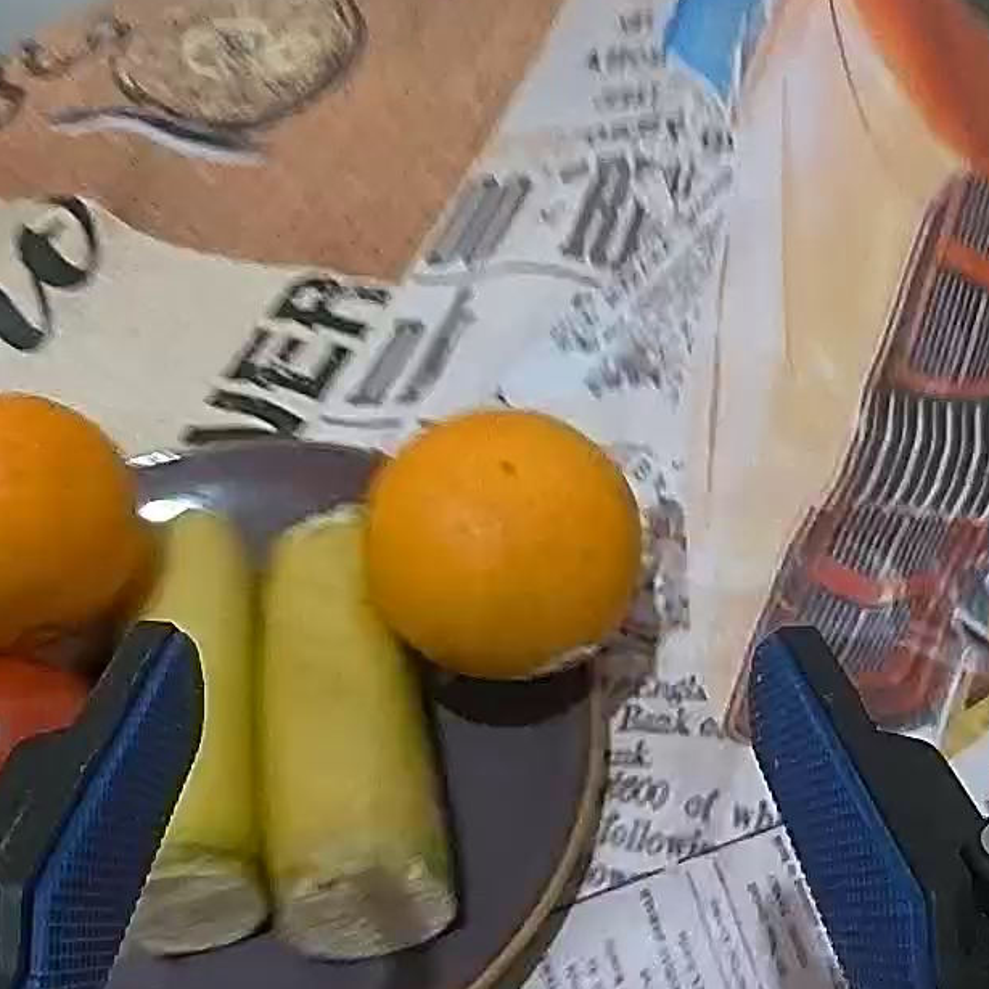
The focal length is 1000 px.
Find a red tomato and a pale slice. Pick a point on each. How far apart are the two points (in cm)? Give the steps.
Red tomato: at (2, 701), depth ≈ 19.6 cm
Pale slice: at (359, 869), depth ≈ 17.4 cm
Gap in the image plane ≈ 8.5 cm
Depth gap = 19.6 - 17.4 = 2.2 cm
Straight-line distance = √(gap in the image plane² + depth gap²) = √(8.5² + 2.2²) = 8.8 cm
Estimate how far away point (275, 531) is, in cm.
27.6
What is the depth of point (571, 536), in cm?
20.9
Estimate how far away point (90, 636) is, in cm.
21.8
